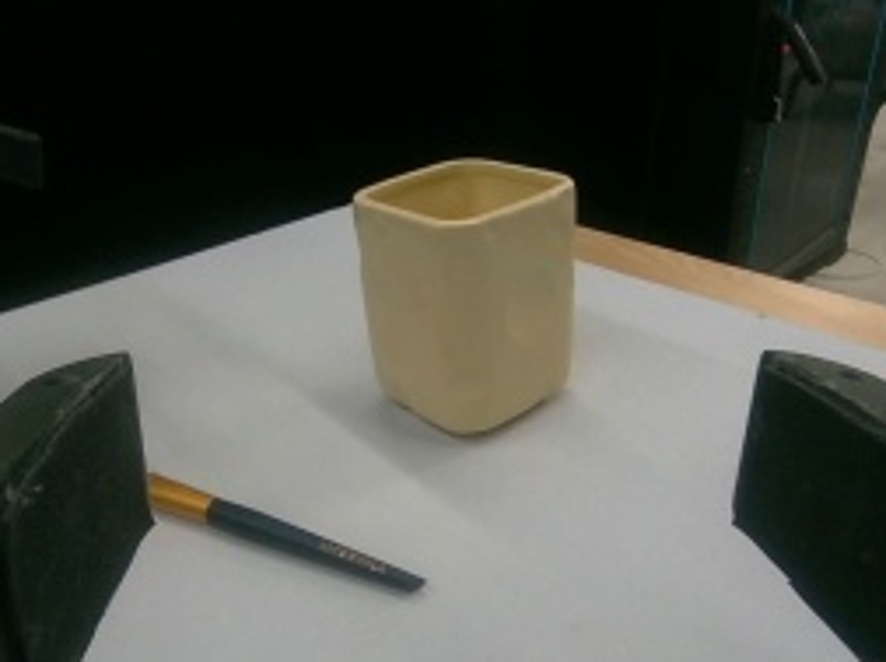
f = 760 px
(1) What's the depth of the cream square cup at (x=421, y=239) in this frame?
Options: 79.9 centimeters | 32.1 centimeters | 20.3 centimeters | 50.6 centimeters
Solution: 32.1 centimeters
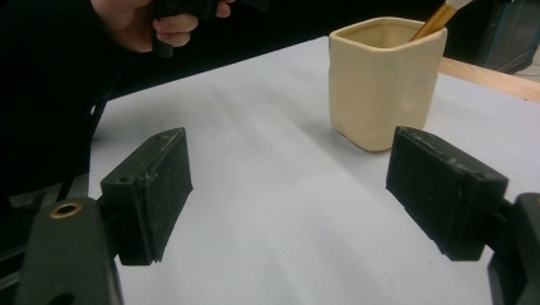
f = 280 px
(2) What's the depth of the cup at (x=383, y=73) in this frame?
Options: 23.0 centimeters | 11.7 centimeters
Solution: 23.0 centimeters
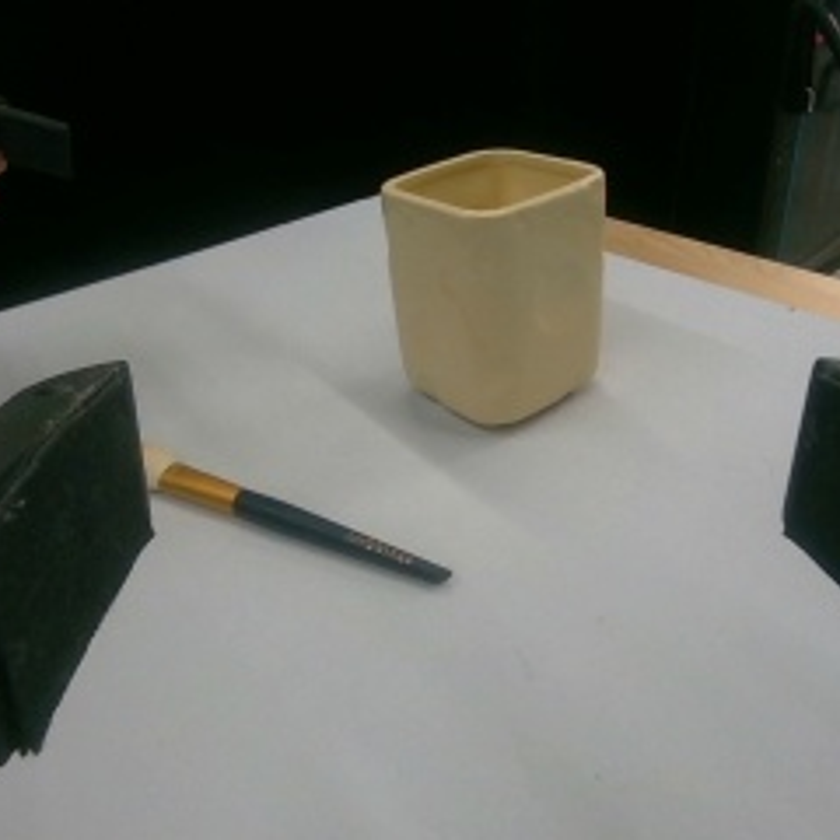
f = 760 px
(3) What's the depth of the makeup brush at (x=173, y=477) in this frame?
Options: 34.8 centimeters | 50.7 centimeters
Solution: 34.8 centimeters
